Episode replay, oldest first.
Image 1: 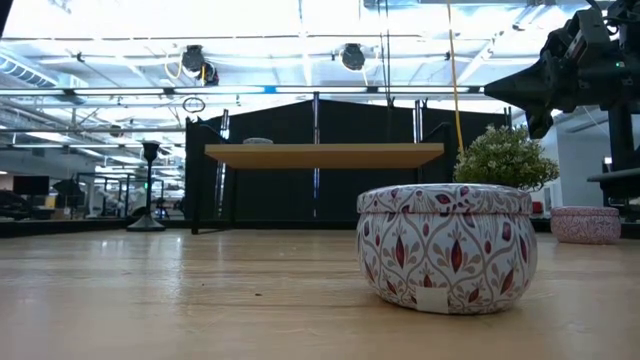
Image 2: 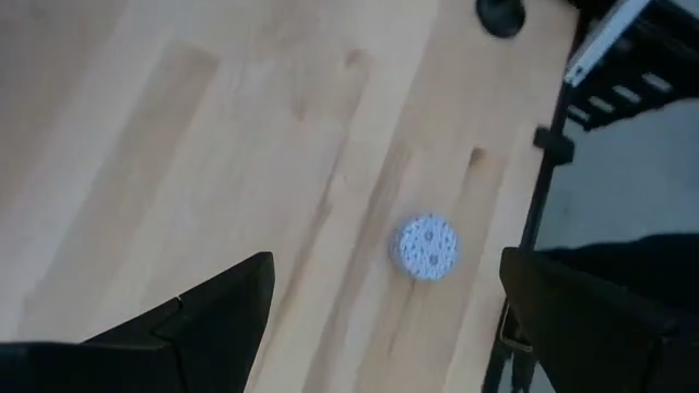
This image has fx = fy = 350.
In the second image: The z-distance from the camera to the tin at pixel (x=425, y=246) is 32.9 cm.
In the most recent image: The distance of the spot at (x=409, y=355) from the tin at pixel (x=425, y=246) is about 11.7 cm.
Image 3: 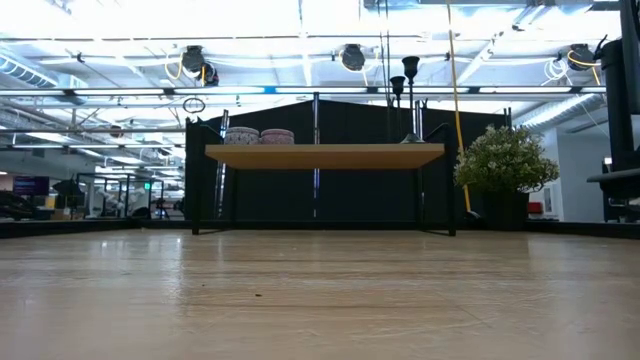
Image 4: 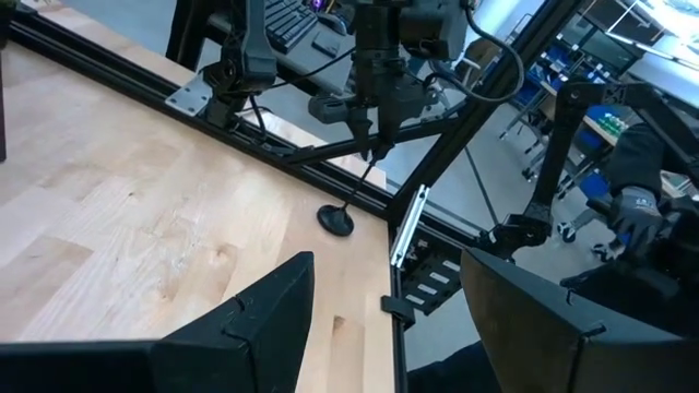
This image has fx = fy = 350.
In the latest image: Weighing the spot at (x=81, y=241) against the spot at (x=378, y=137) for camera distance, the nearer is the spot at (x=81, y=241).
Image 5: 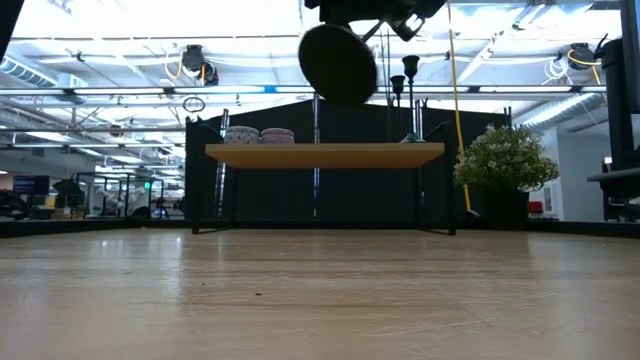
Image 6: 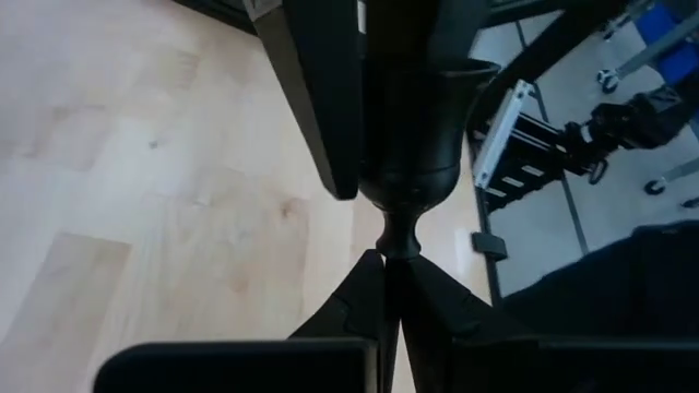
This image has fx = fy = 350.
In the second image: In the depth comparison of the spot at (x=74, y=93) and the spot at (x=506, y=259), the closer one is the spot at (x=506, y=259).
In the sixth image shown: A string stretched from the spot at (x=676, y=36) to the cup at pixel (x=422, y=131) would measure 435.7 cm.
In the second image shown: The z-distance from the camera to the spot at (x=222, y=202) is 32.7 cm.
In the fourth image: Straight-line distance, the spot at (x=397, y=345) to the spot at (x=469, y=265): 42.4 cm.
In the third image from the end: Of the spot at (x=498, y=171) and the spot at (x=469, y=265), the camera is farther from the spot at (x=498, y=171).
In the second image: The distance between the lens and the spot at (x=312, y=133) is 35.6 cm.
